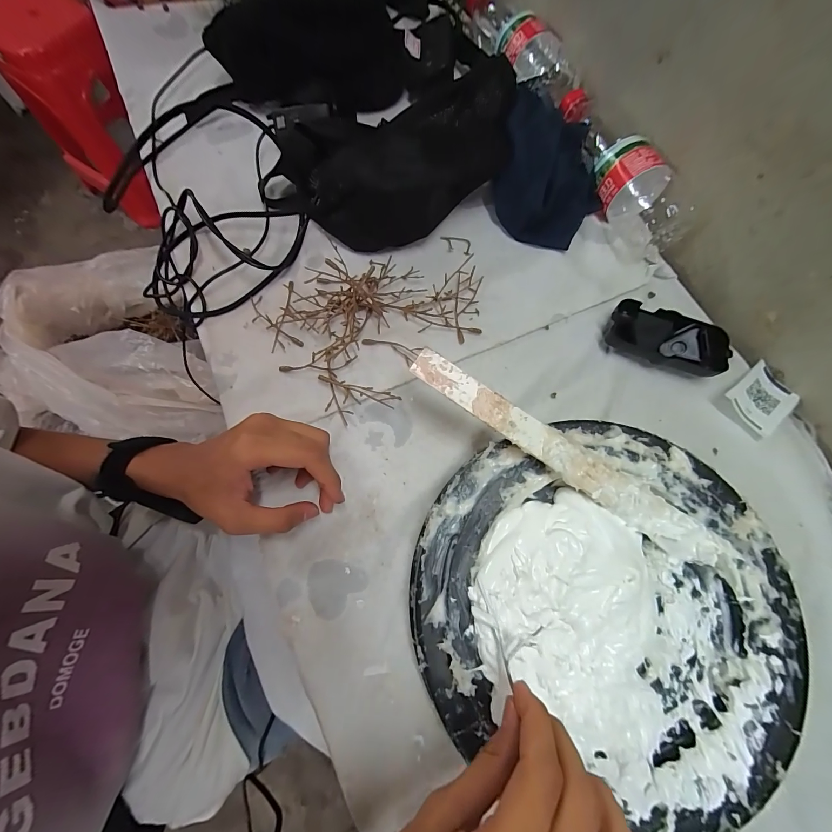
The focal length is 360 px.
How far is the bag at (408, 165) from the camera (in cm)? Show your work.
Endpoints: (270, 205), (506, 125)
Physical size ~ 27.2 cm
Size in pixels = sqrt((506 - 270)**2 + (205 - 125)**2) = 249 px
Distance from the camera = focal length * physical size / size in pixels = 360 * 27.2 / 249 = 39.3 cm
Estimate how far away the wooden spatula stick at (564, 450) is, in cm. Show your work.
Endpoints: (417, 355), (718, 559)
Physical size ~ 27.3 cm
Size in pixels = sqrt((718 - 417)**2 + (559 - 355)**2) = 364 px
Distance from the camera = focal length * physical size / size in pixels = 360 * 27.3 / 364 = 27.0 cm
